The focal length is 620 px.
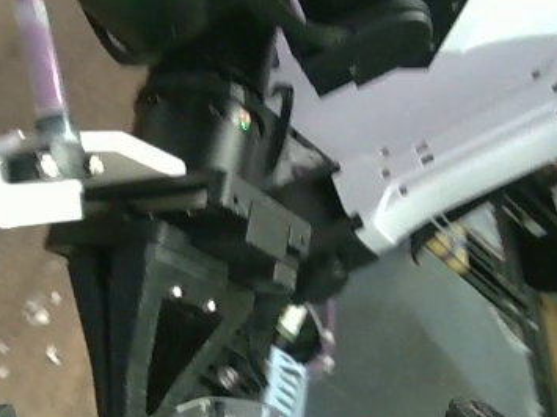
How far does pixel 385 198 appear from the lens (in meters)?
0.44

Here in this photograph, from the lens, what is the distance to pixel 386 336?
27.18 inches

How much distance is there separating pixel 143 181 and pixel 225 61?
67 millimetres

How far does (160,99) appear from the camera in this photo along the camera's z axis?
26.1 centimetres

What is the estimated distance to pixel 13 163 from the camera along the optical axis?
0.18m

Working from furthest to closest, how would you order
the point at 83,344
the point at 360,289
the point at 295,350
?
the point at 360,289 → the point at 295,350 → the point at 83,344

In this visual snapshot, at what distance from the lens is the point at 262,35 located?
0.906ft

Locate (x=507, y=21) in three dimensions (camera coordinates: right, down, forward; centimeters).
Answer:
(10.5, -8.7, 29.3)

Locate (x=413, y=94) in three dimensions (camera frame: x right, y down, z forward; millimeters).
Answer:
(160, -136, 753)

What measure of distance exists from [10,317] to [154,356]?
0.19m

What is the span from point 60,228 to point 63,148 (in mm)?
75

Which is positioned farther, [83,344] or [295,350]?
[295,350]

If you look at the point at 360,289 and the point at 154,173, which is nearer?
the point at 154,173

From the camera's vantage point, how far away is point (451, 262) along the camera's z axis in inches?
35.51

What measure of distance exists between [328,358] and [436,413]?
173mm

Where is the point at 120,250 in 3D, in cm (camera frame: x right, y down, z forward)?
(-6.0, 1.6, 22.7)

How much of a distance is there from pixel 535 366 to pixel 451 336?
214 mm

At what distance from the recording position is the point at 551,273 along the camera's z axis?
4.892 feet

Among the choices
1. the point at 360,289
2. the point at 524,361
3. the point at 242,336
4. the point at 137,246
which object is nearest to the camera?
the point at 137,246

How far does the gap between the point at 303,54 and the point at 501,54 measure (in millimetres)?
520

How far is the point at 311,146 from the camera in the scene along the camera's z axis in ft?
2.64

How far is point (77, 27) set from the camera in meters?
0.61

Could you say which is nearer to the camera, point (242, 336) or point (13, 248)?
point (13, 248)
